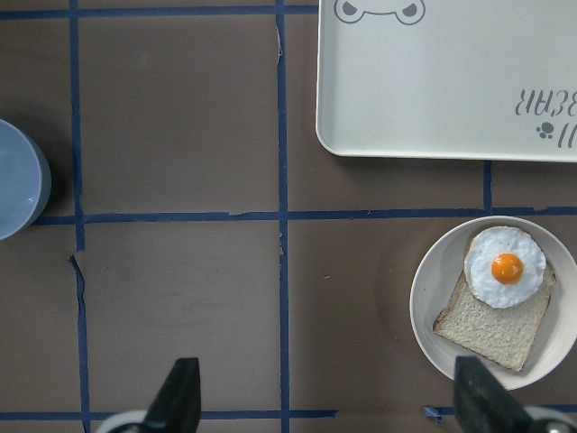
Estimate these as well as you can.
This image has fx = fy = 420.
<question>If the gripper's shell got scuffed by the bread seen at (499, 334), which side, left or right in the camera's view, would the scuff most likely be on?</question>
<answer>right</answer>
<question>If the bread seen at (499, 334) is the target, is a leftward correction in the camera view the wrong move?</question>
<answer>yes</answer>
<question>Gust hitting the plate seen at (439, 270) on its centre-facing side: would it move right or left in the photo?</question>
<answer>right</answer>
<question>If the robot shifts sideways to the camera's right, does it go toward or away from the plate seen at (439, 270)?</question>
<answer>toward</answer>
